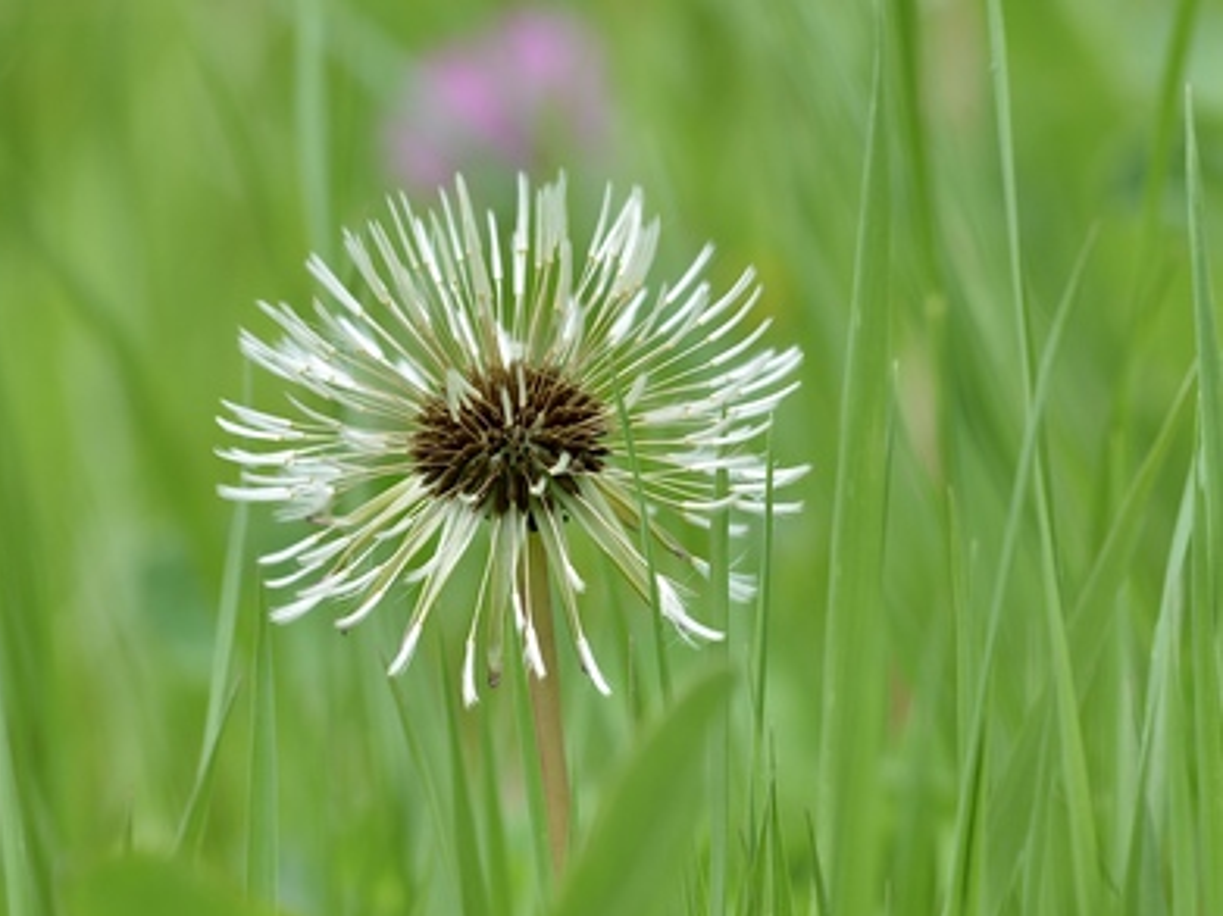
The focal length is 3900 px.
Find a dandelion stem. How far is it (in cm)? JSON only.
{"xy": [548, 708], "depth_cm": 27.3}
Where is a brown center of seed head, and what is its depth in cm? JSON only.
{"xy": [511, 439], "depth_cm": 28.4}
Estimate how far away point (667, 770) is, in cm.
23.8
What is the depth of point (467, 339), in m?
0.297
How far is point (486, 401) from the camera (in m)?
0.287
